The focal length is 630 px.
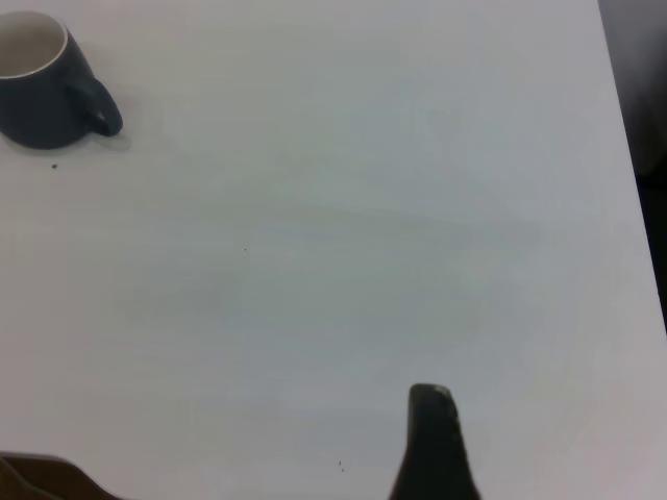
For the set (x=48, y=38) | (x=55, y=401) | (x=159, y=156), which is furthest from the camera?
(x=159, y=156)

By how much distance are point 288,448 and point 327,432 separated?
0.030 metres

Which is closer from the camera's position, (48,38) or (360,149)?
(48,38)

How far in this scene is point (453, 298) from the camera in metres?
0.509

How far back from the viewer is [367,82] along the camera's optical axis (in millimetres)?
616

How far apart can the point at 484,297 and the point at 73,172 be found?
0.367 metres

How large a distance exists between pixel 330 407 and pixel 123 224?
9.14 inches

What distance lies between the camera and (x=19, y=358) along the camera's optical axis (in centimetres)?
47.8

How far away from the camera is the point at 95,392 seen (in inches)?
18.38

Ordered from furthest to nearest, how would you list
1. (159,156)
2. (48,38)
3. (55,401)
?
(159,156) > (48,38) > (55,401)

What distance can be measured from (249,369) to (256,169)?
0.185 meters

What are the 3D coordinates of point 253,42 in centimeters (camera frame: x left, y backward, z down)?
(7.4, -63.8, -21.4)

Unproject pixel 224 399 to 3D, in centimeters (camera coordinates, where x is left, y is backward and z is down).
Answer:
(7.6, -46.6, 10.6)

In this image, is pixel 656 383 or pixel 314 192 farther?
pixel 314 192

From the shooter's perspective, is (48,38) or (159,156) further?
(159,156)

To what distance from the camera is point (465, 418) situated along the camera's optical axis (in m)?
0.463

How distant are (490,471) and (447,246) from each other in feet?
0.594

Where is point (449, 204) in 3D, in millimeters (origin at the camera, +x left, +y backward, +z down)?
(-106, -552, -44)

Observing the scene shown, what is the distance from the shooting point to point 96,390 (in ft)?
1.535

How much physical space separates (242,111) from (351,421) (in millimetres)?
304

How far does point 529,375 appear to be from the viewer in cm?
48.0

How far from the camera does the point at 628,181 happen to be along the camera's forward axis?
570mm

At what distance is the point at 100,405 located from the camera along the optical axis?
1.517ft
